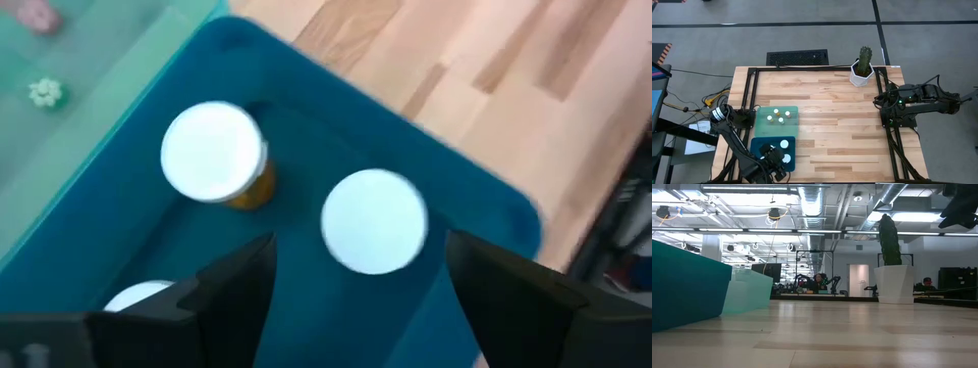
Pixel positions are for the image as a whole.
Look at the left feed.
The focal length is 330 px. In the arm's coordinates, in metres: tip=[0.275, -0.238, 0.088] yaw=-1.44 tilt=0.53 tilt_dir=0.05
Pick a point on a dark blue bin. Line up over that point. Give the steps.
Dark blue bin: at (304, 133)
Spot straight below the gripper: (347, 245)
Gap right in the picture ≈ -0.021 m
Gap up in the picture ≈ 0.075 m
Picture right, in the arm's axes = (cos(yaw), sin(yaw)) = (cos(-1.44), sin(-1.44)) = (0.130, -0.991)
Picture up, in the arm's axes = (-sin(yaw), cos(yaw)) = (0.991, 0.130)
Move = gap right · picture right + gap up · picture up = -0.021 · (0.130, -0.991) + 0.075 · (0.991, 0.130) = (0.072, 0.031) m
New position = tip + move = (0.275, -0.238) + (0.072, 0.031) = (0.347, -0.207) m
Length of the move = √(0.072² + 0.031²) = 0.078 m
Lined up before moving (within 0.02 m)? 0.078 ≥ 0.02, so no
